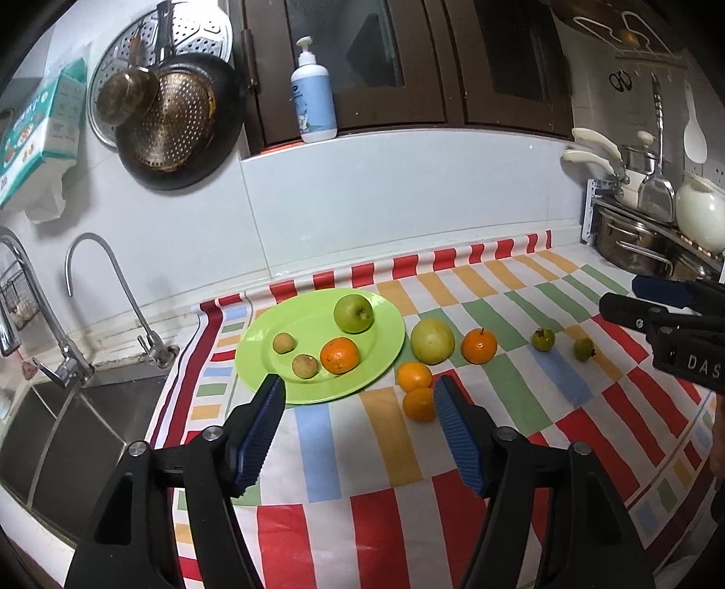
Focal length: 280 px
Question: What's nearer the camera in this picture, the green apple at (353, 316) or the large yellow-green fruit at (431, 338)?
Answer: the large yellow-green fruit

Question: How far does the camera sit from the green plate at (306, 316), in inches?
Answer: ~16.1 in

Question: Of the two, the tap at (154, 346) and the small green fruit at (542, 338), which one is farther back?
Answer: the tap

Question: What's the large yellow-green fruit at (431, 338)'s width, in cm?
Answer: ~4.6 cm

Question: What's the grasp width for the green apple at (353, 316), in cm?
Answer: ~5.0 cm

